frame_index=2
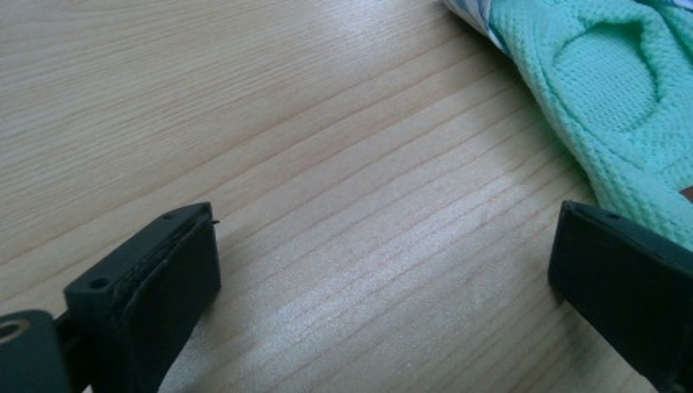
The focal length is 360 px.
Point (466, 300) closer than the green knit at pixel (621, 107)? Yes
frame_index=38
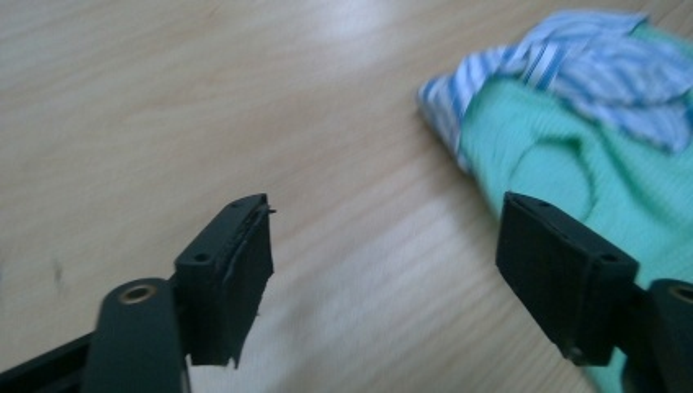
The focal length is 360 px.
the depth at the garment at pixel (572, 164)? The garment at pixel (572, 164) sits about 15.8 cm away.
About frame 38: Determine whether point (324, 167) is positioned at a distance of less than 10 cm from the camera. No
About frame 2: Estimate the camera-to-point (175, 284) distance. Roughly 6.8 cm.
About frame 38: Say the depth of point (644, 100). Point (644, 100) sits about 16.1 cm away.
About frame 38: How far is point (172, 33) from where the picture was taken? I'd estimate 21.0 cm.
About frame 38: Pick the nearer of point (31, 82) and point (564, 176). Point (564, 176), it seems.
